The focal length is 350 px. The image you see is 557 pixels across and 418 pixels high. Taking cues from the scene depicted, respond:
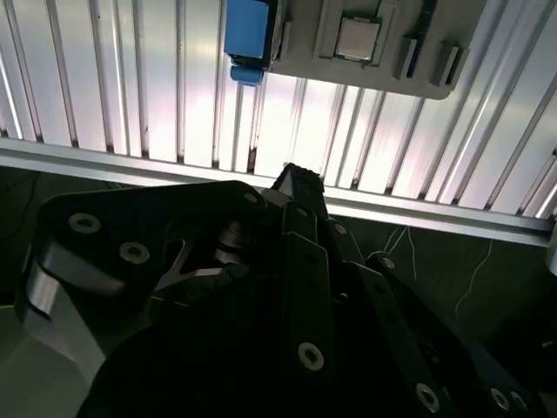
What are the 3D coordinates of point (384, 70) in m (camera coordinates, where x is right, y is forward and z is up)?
(0.100, 0.320, 0.127)

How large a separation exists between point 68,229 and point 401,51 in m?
0.316

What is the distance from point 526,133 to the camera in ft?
1.164

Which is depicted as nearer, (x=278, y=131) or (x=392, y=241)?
(x=278, y=131)

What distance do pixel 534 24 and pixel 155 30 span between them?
0.344 m

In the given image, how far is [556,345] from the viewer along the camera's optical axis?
176.5cm

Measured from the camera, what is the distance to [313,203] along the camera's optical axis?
141mm

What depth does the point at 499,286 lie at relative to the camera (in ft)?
5.177

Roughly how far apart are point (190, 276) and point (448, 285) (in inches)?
68.06

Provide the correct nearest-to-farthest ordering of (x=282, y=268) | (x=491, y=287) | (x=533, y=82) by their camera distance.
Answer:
1. (x=282, y=268)
2. (x=533, y=82)
3. (x=491, y=287)

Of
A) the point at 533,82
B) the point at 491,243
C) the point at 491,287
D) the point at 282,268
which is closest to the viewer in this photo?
the point at 282,268

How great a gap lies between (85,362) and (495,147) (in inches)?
16.22

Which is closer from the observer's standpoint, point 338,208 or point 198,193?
point 198,193

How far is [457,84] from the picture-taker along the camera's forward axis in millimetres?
333

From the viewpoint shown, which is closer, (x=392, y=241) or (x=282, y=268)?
(x=282, y=268)

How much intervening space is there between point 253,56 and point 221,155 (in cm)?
21.2

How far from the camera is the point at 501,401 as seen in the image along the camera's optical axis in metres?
0.078

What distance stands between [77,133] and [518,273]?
1782 millimetres

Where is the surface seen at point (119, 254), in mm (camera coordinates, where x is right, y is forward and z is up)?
(-32, 70, -10)

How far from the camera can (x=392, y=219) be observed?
1.360ft

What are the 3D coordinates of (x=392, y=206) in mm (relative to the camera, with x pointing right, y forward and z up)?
(138, 413, 1)

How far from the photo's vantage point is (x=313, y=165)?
38.6 centimetres

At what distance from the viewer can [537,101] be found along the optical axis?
33.7cm
